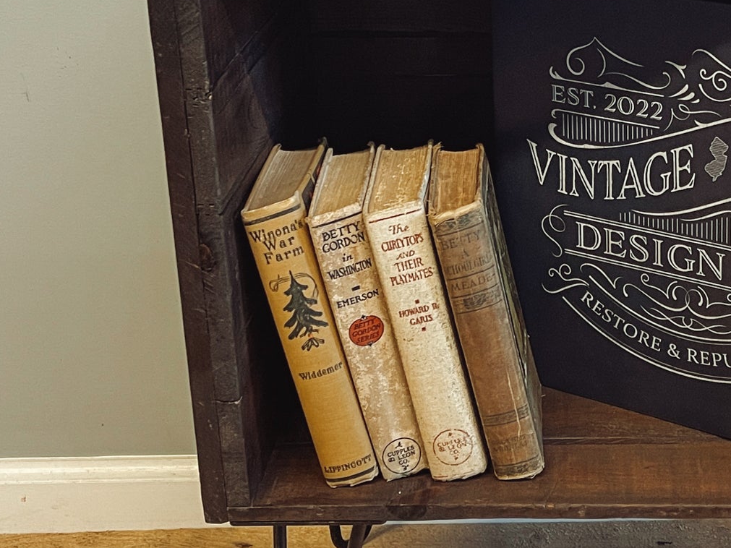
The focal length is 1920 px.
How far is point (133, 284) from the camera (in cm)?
140.8
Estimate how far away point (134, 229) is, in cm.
139.4
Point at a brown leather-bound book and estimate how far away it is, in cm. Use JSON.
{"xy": [486, 311], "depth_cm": 113.6}
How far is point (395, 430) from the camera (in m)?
1.163
